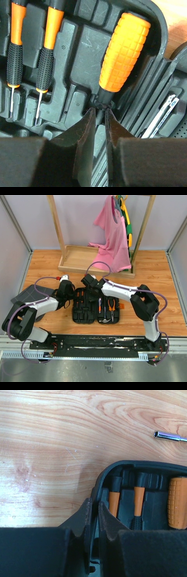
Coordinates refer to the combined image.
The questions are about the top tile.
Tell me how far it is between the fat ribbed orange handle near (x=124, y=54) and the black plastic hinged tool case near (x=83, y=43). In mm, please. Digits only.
40

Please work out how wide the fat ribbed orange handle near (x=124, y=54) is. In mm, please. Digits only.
24

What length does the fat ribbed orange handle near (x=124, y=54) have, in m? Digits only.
0.060

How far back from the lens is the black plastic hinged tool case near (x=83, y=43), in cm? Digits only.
12.8

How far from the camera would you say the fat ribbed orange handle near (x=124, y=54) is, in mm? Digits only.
110

